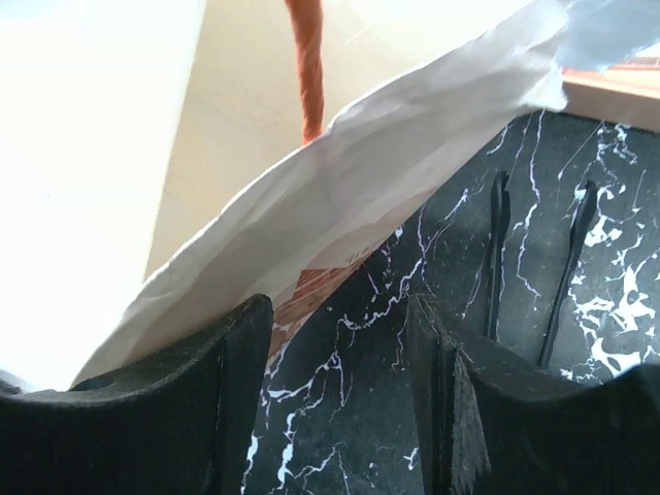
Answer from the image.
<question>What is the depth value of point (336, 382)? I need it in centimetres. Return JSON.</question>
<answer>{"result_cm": 34.3}</answer>
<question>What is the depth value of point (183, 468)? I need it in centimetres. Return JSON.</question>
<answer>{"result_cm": 7.5}</answer>
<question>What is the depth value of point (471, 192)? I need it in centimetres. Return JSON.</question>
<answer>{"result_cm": 32.4}</answer>
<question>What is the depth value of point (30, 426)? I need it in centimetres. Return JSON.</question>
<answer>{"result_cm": 4.6}</answer>
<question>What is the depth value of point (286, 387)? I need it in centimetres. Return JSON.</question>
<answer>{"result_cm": 36.2}</answer>
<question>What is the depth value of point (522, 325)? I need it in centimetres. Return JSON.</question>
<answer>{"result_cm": 29.0}</answer>
